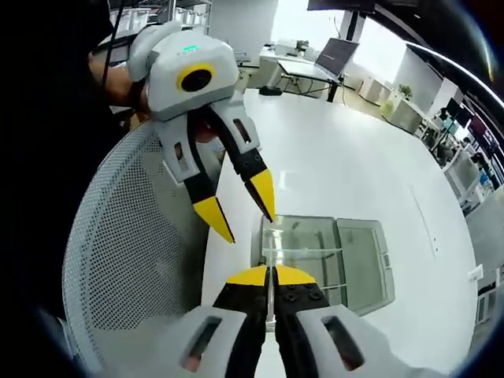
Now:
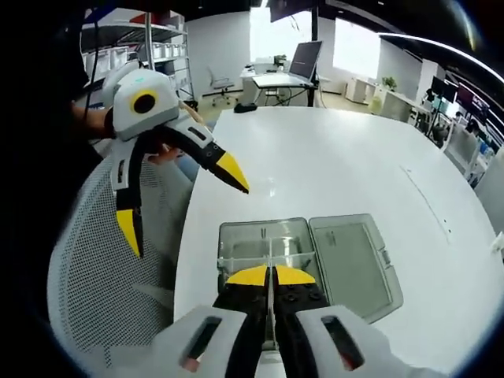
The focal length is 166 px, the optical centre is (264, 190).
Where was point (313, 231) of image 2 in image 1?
[338, 229]
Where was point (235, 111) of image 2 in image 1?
[261, 92]
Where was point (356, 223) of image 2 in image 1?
[367, 227]
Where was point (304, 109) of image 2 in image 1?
[326, 104]
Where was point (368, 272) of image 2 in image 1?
[372, 271]
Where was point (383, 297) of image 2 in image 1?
[380, 293]
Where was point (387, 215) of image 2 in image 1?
[390, 224]
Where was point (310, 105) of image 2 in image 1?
[330, 99]
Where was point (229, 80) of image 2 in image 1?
[246, 55]
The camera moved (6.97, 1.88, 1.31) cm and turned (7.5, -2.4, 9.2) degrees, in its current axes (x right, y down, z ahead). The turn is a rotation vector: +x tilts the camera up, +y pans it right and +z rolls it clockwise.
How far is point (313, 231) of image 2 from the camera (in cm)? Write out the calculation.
Same point in image 1: (338, 229)
Lens distortion: too large to triangulate
Depth ≈ 21.0 cm
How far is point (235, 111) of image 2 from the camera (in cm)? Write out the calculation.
Same point in image 1: (261, 92)
Lens distortion: too large to triangulate
Depth ≈ 63.3 cm
